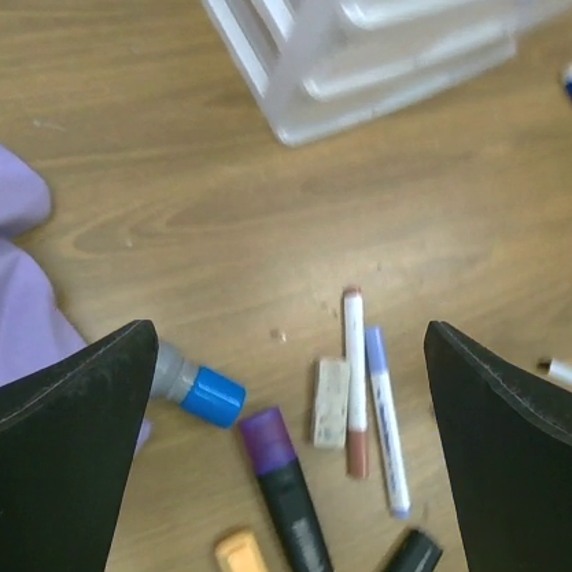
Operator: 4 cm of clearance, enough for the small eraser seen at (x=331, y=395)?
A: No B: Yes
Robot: B
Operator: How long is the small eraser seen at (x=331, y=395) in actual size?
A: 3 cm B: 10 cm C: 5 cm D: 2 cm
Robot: C
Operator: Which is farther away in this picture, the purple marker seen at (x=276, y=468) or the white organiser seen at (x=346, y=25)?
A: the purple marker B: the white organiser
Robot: A
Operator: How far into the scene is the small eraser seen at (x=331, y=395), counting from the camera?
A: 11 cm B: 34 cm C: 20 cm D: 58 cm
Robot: B
